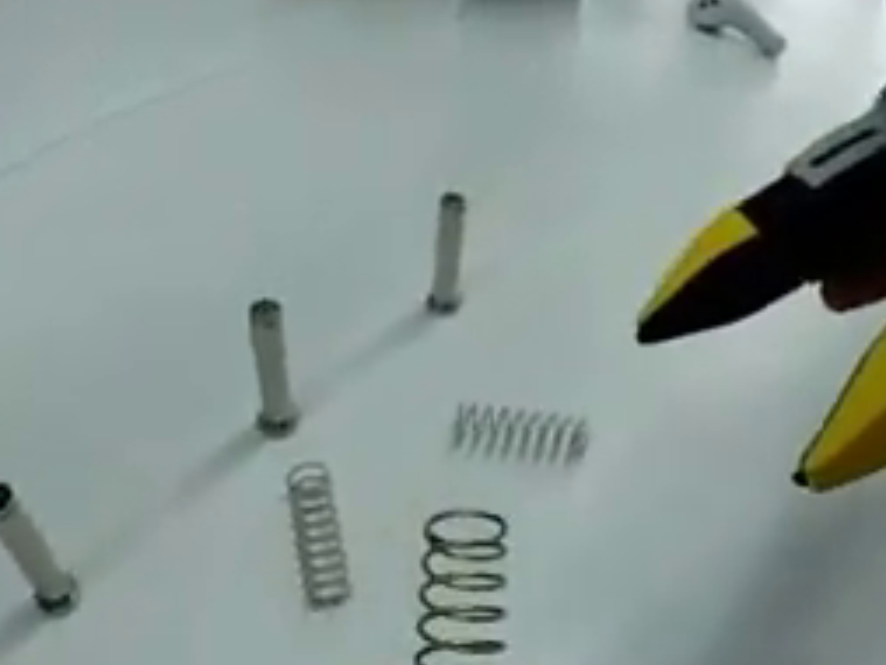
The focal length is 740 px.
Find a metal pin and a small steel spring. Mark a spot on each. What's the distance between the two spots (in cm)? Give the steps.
Metal pin: pixel (54, 582), depth ≈ 20.3 cm
Small steel spring: pixel (492, 432), depth ≈ 29.2 cm
Offset in the image plane ≈ 14.9 cm
Depth offset = 29.2 - 20.3 = 8.9 cm
Straight-line distance = √(offset in the image plane² + depth offset²) = √(14.9² + 8.9²) = 17.4 cm
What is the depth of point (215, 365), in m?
0.305
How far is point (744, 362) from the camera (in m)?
0.337
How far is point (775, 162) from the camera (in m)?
0.511
